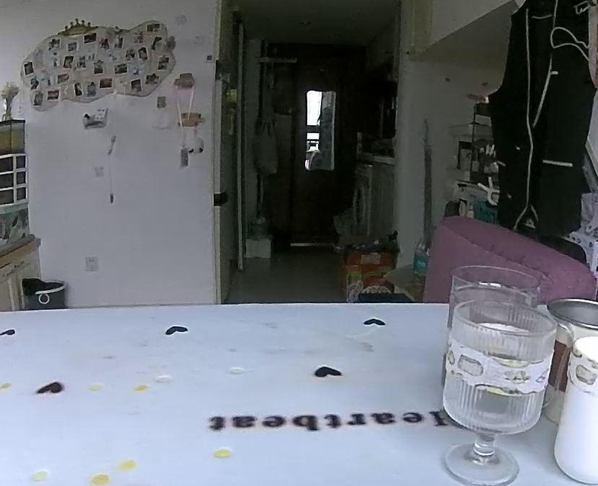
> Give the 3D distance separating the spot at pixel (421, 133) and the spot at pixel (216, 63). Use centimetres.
About 116.2 centimetres apart.
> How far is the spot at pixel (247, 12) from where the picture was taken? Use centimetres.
It's roughly 357.4 centimetres from the lens.
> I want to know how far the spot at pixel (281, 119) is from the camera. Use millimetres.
4538 millimetres, roughly.
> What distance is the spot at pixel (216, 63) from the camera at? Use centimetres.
Somewhere near 281.3 centimetres.
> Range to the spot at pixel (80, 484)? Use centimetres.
Roughly 33.4 centimetres.
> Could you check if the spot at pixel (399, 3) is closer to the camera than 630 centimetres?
Yes
